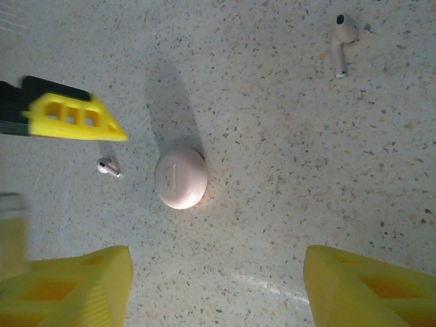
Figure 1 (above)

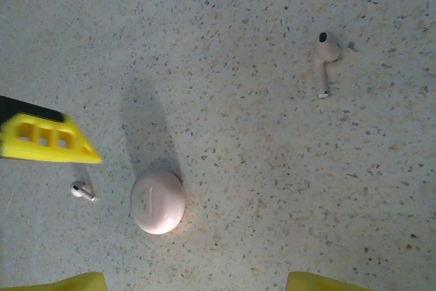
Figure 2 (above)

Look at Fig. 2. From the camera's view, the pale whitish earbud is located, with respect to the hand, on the right.
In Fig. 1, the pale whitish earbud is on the right.
